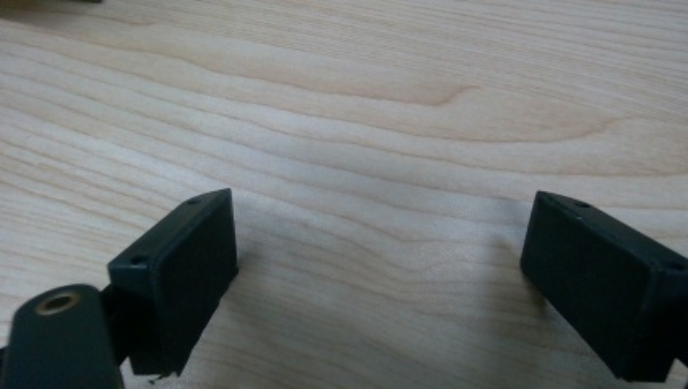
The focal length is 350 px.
Input: From the camera, how far is point (x=476, y=299)?
(A) 20.5 cm (B) 4.4 cm (C) 9.5 cm
Output: C
Input: Is the separation between point (x=448, y=78) and the camera under 17 cm?
(A) Yes (B) No
Output: A
Input: please estimate depth for point (x=151, y=256)
(A) 6.0 cm (B) 3.8 cm
Output: A
